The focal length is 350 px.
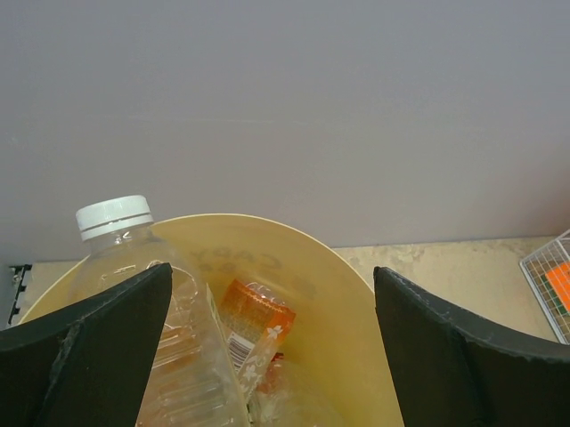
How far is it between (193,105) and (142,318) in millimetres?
228

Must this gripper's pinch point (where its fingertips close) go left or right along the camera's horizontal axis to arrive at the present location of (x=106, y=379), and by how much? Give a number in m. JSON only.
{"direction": "left", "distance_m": 0.043}

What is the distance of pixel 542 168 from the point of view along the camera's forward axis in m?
0.458

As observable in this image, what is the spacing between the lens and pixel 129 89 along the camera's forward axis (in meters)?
0.279

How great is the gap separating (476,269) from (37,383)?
2.024ft

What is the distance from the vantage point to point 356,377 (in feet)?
0.864

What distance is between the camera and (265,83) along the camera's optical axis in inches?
11.59

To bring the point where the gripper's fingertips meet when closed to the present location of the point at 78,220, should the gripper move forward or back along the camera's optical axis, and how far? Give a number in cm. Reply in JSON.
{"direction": "forward", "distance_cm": 4.2}

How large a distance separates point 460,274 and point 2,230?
0.632 m

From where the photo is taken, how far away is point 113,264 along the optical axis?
0.185 metres

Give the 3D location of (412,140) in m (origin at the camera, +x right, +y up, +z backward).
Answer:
(0.133, 0.083, -0.378)

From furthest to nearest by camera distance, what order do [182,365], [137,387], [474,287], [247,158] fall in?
[474,287], [247,158], [182,365], [137,387]

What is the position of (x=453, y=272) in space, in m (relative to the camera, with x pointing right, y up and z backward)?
(0.263, -0.091, -0.557)

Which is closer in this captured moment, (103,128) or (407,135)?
(103,128)

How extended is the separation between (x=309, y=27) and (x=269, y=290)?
0.210 m

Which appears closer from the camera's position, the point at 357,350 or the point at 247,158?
the point at 357,350

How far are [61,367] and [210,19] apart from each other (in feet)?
0.798

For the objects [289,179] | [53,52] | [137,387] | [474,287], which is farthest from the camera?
[474,287]

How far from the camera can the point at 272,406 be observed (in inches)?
13.40

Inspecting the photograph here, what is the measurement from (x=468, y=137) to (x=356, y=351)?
0.899 ft

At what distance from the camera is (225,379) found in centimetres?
19.9

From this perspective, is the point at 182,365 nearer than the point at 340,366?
Yes

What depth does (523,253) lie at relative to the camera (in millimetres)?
605

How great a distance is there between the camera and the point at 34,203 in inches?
14.40

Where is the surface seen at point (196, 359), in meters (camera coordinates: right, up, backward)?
(-0.051, -0.078, -0.187)

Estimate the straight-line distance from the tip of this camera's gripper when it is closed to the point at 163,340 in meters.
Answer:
0.078

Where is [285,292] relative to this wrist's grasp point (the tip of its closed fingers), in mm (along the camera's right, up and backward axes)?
(4, -41, -153)
